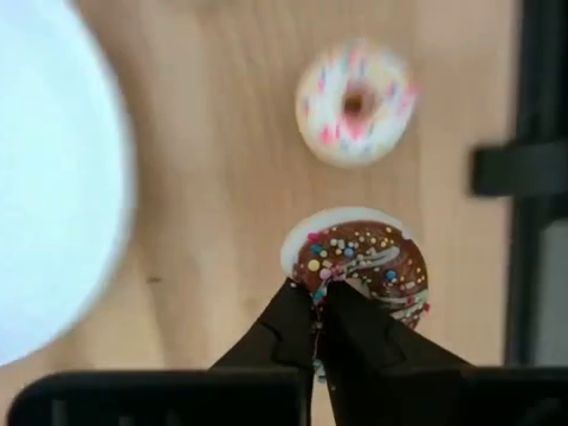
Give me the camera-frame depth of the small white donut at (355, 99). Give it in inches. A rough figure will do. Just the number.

7

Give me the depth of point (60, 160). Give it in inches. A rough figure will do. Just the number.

6

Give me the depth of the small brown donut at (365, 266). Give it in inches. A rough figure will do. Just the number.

4

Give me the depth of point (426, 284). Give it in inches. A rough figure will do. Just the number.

4

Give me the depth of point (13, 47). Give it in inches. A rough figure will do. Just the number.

6

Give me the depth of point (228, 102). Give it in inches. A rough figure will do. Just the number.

7

